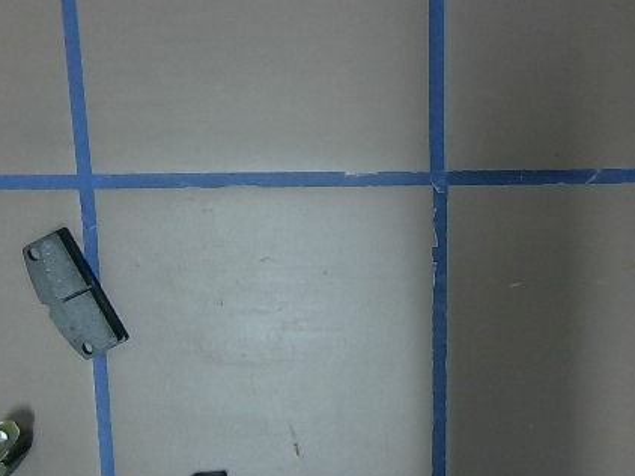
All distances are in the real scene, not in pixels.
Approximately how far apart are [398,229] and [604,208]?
0.456 feet

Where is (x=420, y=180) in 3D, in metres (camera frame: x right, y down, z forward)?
(0.069, -0.039, 0.463)

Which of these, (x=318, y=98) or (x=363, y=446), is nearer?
(x=318, y=98)

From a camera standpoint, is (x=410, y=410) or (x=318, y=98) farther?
(x=410, y=410)

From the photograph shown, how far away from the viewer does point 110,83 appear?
47.5 centimetres

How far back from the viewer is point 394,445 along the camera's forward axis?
49.7cm

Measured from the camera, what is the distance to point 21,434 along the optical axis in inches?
20.22

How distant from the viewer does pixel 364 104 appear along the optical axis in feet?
1.50

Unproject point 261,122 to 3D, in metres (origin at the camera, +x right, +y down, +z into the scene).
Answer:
(-0.037, -0.076, 0.468)

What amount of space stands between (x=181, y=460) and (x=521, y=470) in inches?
9.63

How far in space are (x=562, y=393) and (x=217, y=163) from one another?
28.6 cm

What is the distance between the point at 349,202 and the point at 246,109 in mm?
92

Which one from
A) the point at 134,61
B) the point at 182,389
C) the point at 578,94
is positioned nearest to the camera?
the point at 578,94

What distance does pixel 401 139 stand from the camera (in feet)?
1.51

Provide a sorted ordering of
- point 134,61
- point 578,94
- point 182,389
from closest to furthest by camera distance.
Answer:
point 578,94, point 134,61, point 182,389

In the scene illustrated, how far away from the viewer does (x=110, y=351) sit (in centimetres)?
50.8

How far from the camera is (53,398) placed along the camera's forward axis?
51.8 cm

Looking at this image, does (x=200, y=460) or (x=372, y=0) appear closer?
(x=372, y=0)

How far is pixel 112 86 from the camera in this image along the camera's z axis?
475 millimetres

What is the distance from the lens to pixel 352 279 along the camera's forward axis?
480mm

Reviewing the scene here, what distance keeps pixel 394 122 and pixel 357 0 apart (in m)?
0.08

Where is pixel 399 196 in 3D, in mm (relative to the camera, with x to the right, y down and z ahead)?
(55, -28, 466)

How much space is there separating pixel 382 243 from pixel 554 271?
0.389 ft
